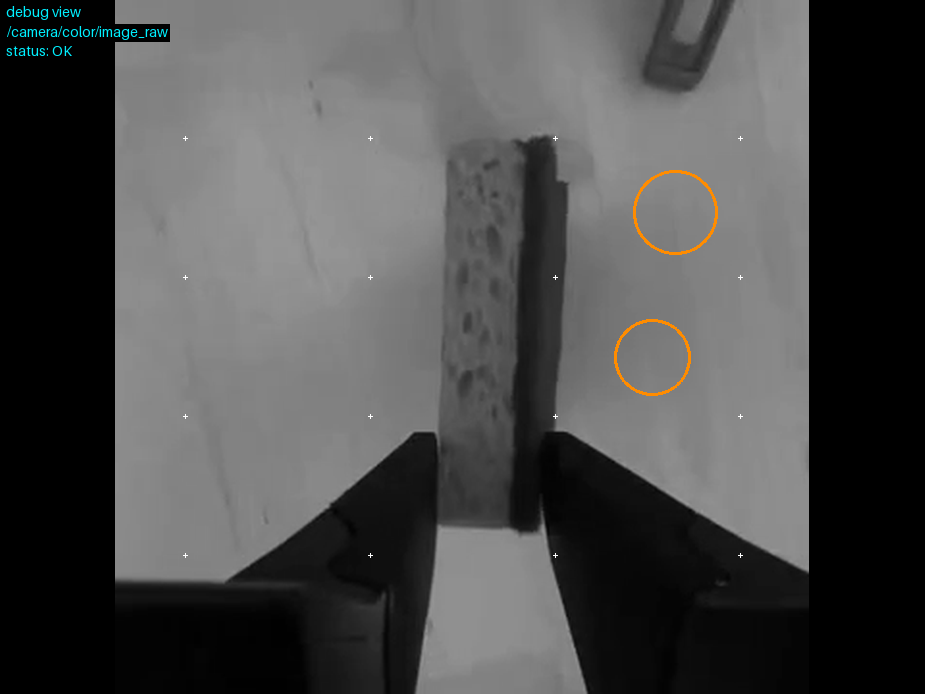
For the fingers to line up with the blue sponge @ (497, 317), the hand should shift 3 mm to the right.
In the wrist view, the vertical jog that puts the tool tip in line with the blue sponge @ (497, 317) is 27 mm up.
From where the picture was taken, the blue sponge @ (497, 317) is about 98 mm away.
